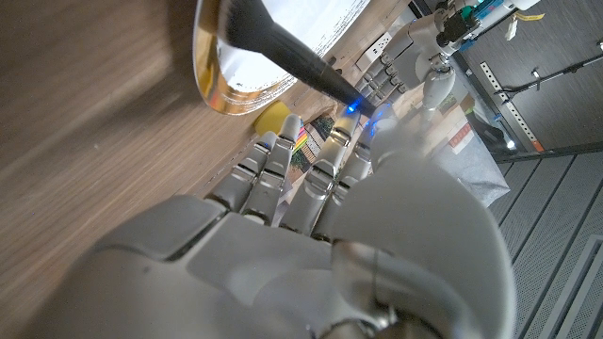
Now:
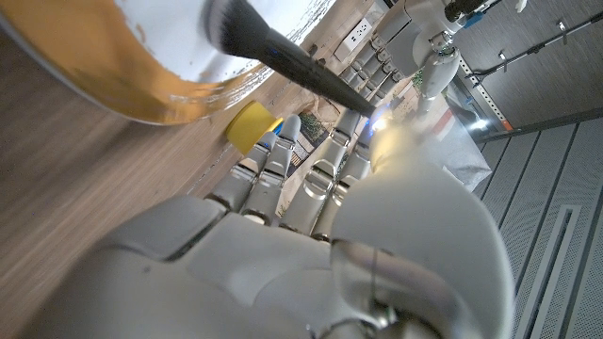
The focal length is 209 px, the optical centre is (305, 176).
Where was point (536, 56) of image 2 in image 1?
[573, 75]
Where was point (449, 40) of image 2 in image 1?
[446, 61]
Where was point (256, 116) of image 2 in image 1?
[279, 114]
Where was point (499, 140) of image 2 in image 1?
[529, 161]
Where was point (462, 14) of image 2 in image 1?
[451, 42]
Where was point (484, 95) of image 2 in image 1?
[514, 113]
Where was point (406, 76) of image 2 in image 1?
[410, 89]
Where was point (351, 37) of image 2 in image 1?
[373, 49]
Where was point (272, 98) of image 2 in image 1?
[294, 99]
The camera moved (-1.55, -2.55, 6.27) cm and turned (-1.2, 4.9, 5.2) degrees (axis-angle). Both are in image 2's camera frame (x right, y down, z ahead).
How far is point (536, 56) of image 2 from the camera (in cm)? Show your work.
Match in image 1: (573, 75)
Lens distortion: small, but non-square pixels can throw off triangulation
Depth ~ 144.6 cm
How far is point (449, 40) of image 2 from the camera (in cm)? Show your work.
Match in image 1: (446, 61)
Lens distortion: small, but non-square pixels can throw off triangulation
Depth ~ 27.4 cm
